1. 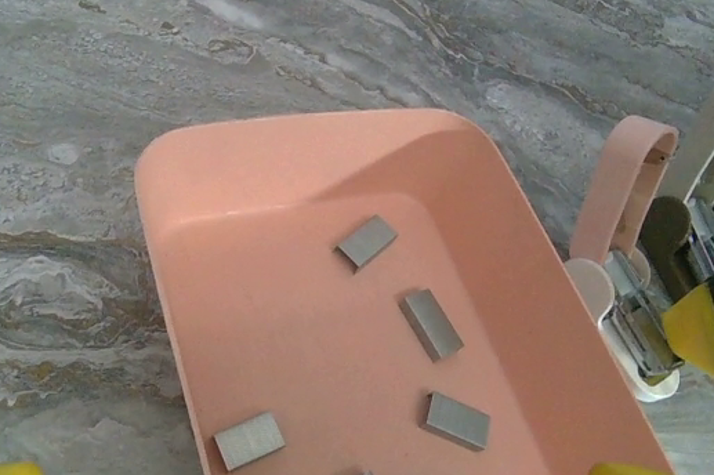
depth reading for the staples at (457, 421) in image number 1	189 millimeters.
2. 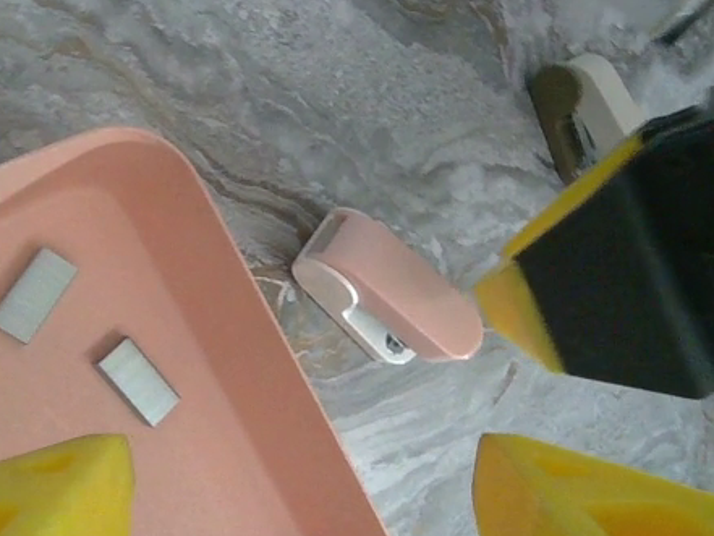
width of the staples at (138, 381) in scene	12 millimeters.
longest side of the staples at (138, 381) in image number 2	26 millimeters.
